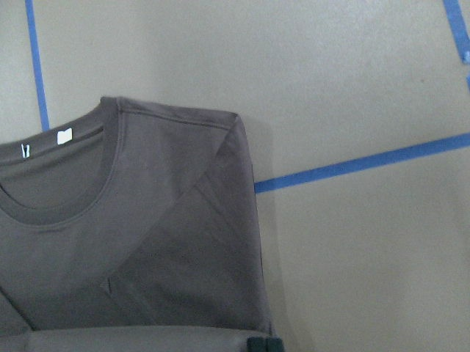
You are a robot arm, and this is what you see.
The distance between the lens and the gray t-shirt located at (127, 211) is 33.0 centimeters.
